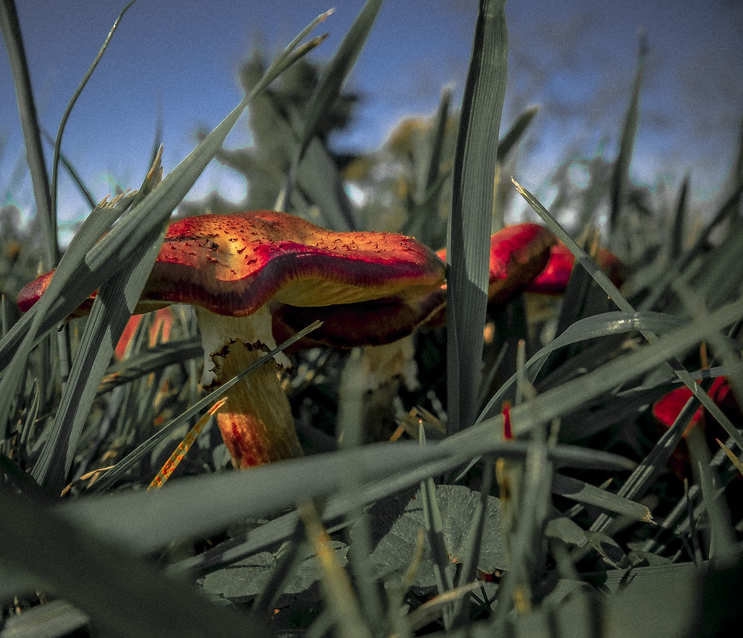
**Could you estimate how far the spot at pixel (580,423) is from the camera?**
around 12.3 centimetres

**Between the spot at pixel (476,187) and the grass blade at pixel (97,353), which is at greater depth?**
the spot at pixel (476,187)

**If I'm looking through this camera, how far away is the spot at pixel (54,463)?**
around 9.6 centimetres

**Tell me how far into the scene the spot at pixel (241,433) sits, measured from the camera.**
around 13.8 centimetres

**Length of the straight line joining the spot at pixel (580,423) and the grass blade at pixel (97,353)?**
around 8.7 centimetres

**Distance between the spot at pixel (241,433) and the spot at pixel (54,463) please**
around 4.7 centimetres

